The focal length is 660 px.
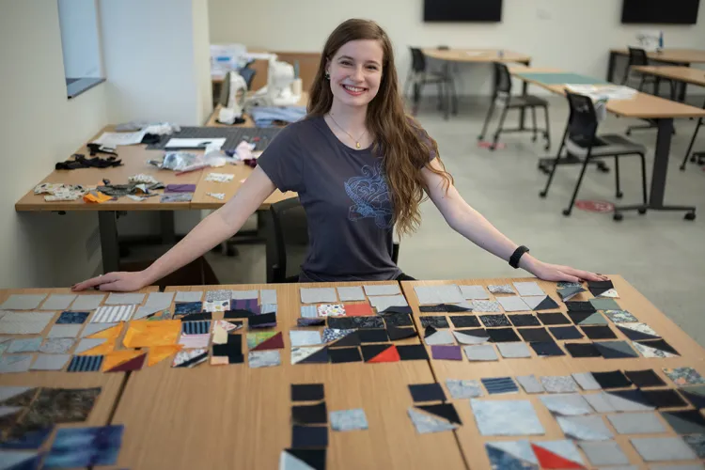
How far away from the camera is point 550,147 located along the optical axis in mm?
6559

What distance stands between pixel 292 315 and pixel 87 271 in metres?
2.04

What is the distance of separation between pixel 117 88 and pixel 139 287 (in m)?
2.25

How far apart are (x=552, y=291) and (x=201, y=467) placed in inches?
41.9

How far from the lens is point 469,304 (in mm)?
1703

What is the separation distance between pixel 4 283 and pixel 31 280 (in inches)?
10.5

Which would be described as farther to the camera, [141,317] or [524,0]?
[524,0]

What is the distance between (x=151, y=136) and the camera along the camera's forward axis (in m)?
3.35

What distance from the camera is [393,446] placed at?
117cm

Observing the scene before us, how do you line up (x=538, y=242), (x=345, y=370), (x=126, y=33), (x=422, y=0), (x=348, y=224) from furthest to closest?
(x=422, y=0)
(x=538, y=242)
(x=126, y=33)
(x=348, y=224)
(x=345, y=370)

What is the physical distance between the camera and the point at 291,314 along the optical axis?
5.31 ft

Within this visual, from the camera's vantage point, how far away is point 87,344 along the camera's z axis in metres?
1.46

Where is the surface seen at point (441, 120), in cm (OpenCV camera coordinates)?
(107, -138, 793)

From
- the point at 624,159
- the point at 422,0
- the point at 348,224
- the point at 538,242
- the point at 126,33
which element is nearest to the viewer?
the point at 348,224

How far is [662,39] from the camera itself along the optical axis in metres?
8.59

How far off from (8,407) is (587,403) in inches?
44.0

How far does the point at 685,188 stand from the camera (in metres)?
5.32

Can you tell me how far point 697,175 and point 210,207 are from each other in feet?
15.7

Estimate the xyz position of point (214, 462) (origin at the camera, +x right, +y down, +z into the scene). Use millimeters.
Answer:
(-236, 390, 1127)

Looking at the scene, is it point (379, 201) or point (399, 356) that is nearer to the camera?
point (399, 356)

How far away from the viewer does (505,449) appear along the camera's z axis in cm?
117

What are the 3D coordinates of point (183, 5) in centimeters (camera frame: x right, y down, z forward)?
(-91, -123, 352)

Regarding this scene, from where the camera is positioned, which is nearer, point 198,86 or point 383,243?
point 383,243
